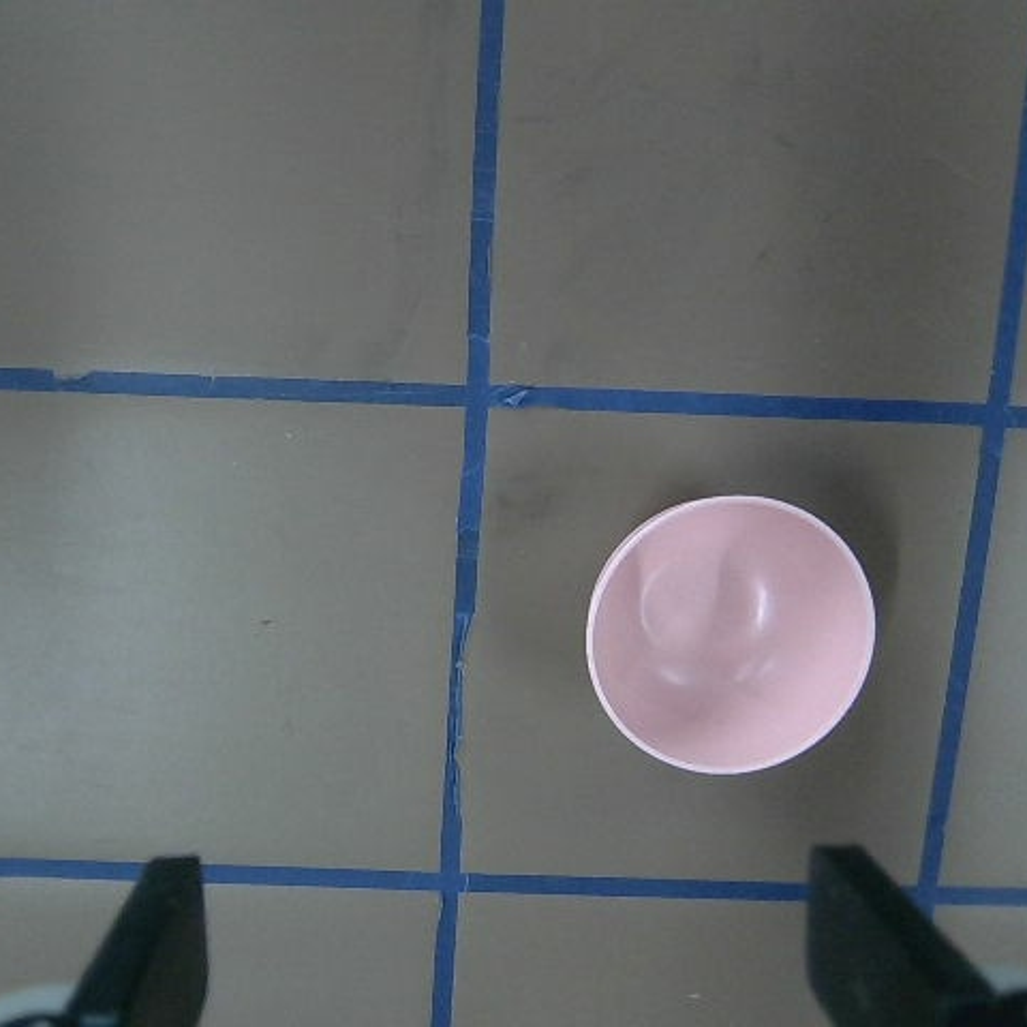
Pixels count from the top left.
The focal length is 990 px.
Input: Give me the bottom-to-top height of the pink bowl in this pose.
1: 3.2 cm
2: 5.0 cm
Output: 2
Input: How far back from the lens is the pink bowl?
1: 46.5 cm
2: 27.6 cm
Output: 1
